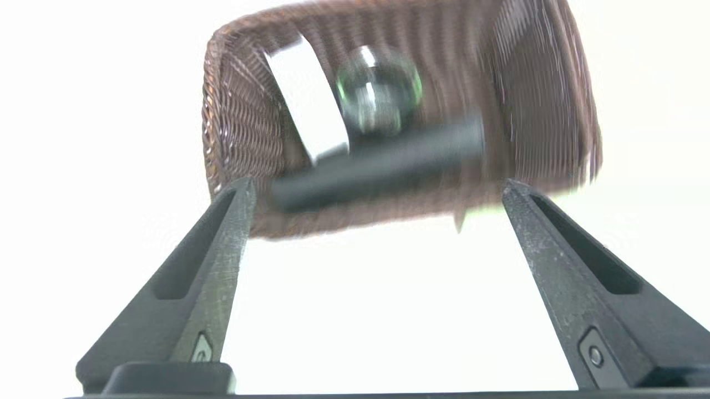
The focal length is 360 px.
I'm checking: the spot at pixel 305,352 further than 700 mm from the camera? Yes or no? no
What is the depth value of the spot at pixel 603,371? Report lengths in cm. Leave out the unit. 10.7
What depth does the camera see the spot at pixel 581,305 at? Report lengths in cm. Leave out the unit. 11.6
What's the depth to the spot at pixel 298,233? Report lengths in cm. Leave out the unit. 26.9
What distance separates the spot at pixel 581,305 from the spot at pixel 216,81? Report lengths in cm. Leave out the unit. 30.8
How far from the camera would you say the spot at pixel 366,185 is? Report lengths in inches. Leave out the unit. 12.4
